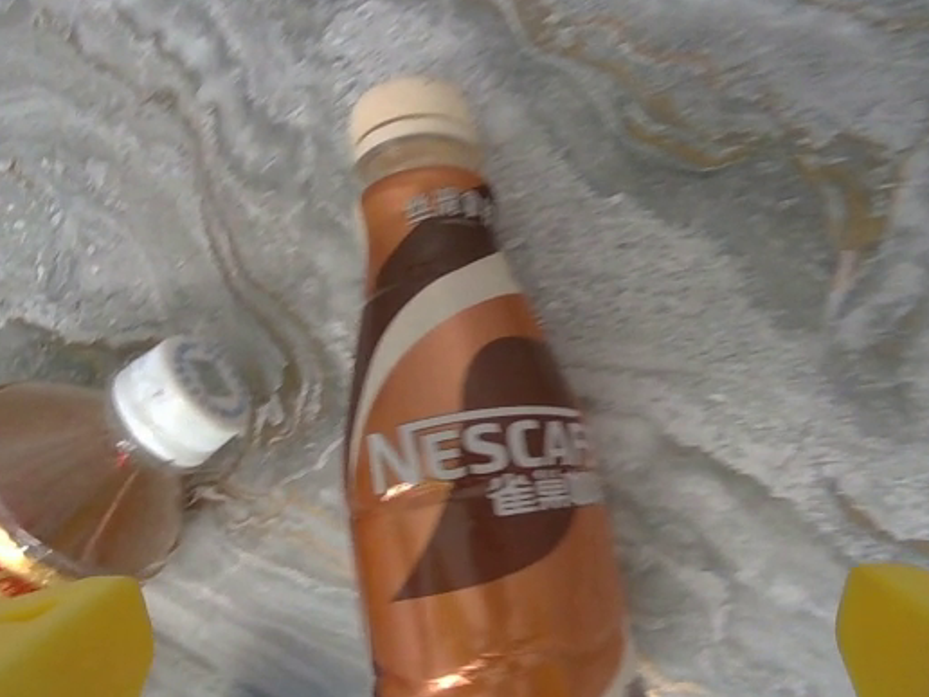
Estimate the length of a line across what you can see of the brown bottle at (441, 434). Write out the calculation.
True span ≈ 4.9 cm
Opposite edges: (346, 447), (581, 415)
Span in pixels = √((581 − 346)² + (447 − 415)²) = 237 px
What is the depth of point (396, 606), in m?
0.13
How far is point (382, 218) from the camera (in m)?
0.16
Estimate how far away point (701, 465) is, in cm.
17.8
